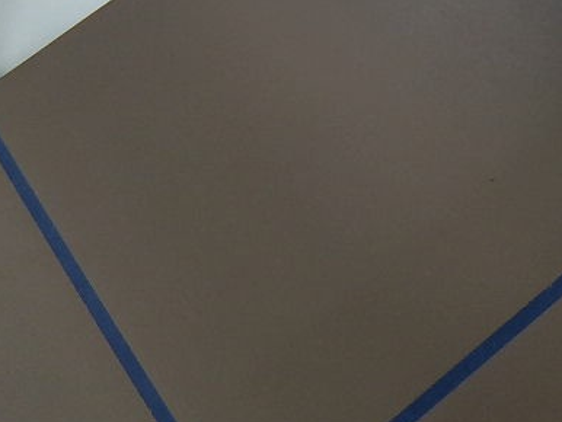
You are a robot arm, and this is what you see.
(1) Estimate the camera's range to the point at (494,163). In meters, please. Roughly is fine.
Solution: roughly 0.44 m
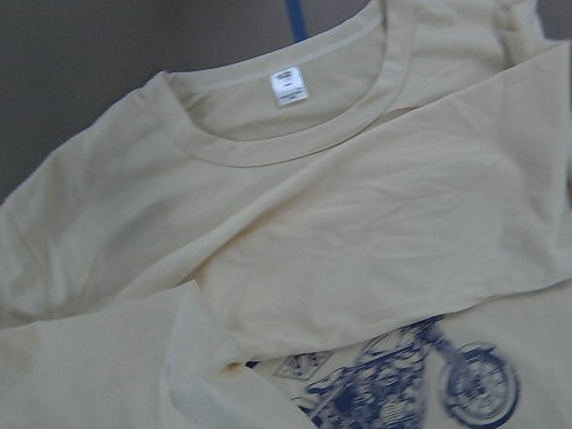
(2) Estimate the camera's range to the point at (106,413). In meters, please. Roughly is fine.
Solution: roughly 0.33 m
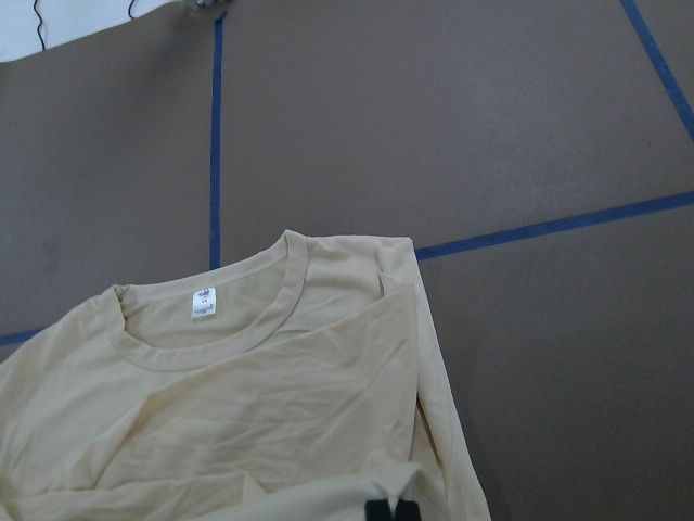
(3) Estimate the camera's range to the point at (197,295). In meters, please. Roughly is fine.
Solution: roughly 0.42 m
